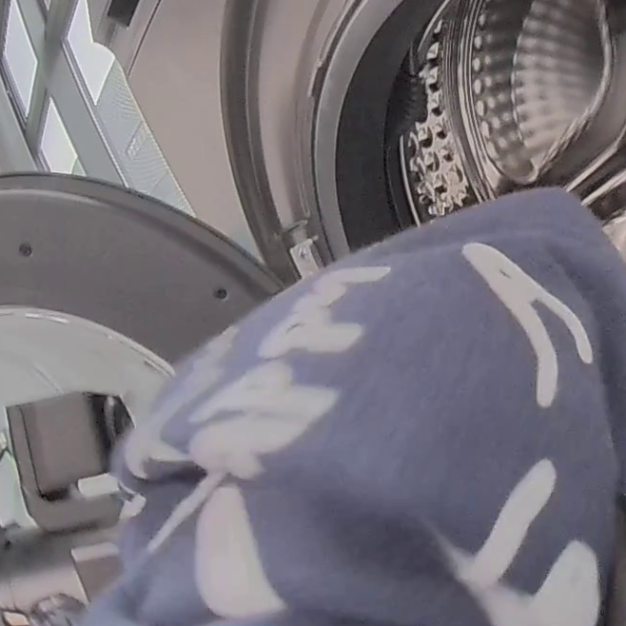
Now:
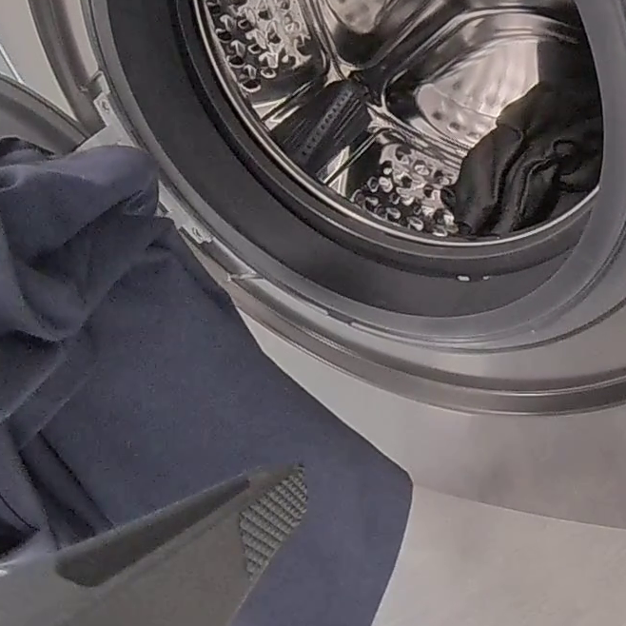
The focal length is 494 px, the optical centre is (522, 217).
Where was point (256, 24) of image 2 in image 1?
[429, 171]
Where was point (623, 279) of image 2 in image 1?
out of view
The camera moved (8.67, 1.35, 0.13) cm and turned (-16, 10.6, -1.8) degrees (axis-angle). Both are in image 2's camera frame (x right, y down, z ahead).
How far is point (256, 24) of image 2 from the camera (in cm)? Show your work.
In image 1: (429, 171)
Lens distortion: too large to triangulate
Estimated depth ≈ 47.0 cm
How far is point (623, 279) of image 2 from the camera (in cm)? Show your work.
In image 1: out of view, so can't triangulate
Estimated depth ≈ 21.6 cm
